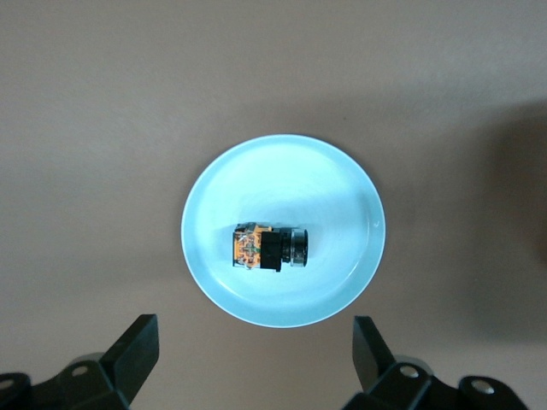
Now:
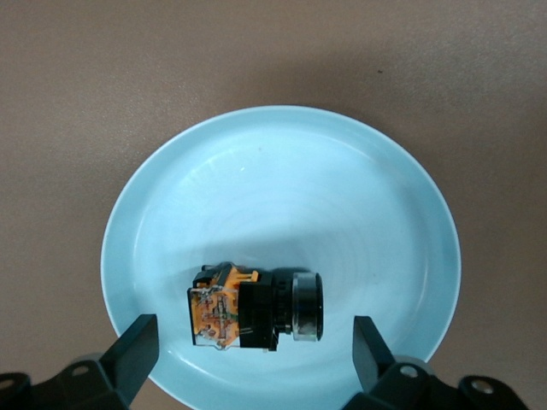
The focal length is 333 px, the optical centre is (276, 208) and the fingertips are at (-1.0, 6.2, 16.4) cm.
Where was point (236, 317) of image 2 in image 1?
[259, 250]
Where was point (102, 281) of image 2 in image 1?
[182, 229]
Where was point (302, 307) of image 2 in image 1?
[296, 246]
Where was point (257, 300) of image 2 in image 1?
[272, 240]
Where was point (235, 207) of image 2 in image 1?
[259, 189]
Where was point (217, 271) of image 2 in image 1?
[247, 226]
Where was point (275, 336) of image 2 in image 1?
[280, 263]
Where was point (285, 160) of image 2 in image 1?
[289, 164]
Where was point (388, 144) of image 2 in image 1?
[347, 159]
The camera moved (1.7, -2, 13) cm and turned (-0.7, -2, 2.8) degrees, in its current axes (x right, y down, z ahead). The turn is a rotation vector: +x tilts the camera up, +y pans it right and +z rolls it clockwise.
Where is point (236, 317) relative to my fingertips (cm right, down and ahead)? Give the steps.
In image 1: (259, 250)
Lens distortion: small
Without the rotation = (259, 250) rotated by (0.7, 2, -2.8) degrees = (273, 246)
Disparity in y = 246 − 317 = -71 px
Pixels from centre = 246 − 208 = 38 px
Depth = (focal length × move down − pixels from centre × move ahead) / disparity = (333 × (-2) − 38 × 13) / (-71) = (-666 − 494) / (-71) = -1160 / (-71) = 16.3 cm
Right of the camera = (x − centre x) × depth / focal length = (236 − 276) × 16.3 / 333 = -2.0 cm
Down from the camera = (y − centre y) × depth / focal length = (317 − 208) × 16.3 / 333 = 5.3 cm
From the fingertips = (right, down, depth) − fingertips = (-2.0, 5.3, 16.3) − (-1.0, 6.2, 16.4) = (-1.0, -0.9, -0.1) cm
Between the fingers? yes
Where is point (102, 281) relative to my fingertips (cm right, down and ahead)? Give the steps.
In image 1: (182, 229)
Lens distortion: small
Without the rotation = (182, 229) rotated by (0.7, 2, -2.8) degrees = (196, 229)
Disparity in x = 196 − 102 = 94 px
Pixels from centre = 196 − 276 = -80 px
Depth = (focal length × move right − pixels from centre × move ahead) / disparity = (333 × 1.7 − (-80) × 13) / 94 = (566.1 − (-1040)) / 94 = 1606.1 / 94 = 17.1 cm
Right of the camera = (x − centre x) × depth / focal length = (102 − 276) × 17.1 / 333 = -8.9 cm
Down from the camera = (y − centre y) × depth / focal length = (281 − 208) × 17.1 / 333 = 3.7 cm
From the fingertips = (right, down, depth) − fingertips = (-8.9, 3.7, 17.1) − (-1.0, 6.2, 16.4) = (-7.9, -2.5, 0.7) cm
Between the fingers? no
